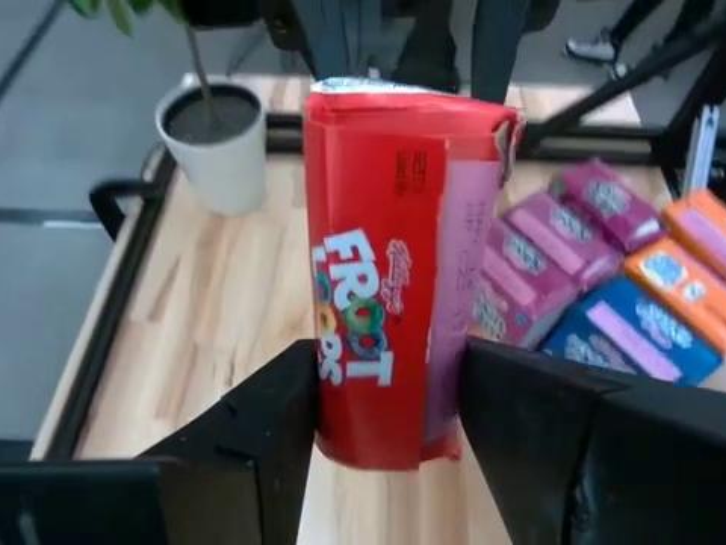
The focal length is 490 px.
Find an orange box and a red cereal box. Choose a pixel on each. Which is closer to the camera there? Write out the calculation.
Orange box: at (661, 267), depth ~ 28.8 cm
Red cereal box: at (406, 144), depth ~ 7.5 cm
Compare the depths: 7.5 < 28.8
Answer: red cereal box
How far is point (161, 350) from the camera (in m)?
0.550
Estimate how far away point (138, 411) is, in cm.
51.4
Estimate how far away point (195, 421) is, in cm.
6.9
